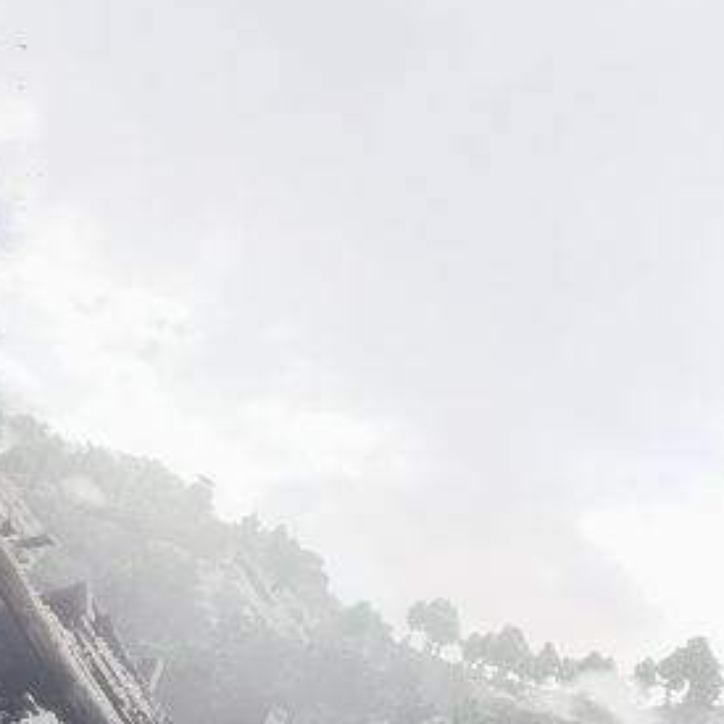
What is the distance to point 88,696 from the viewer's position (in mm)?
10643

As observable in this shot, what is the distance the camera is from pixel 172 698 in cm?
4376

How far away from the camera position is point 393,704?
74.8m

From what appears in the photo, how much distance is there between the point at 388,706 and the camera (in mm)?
74784

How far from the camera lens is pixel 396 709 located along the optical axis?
245ft

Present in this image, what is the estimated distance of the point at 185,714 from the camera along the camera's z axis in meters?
43.0
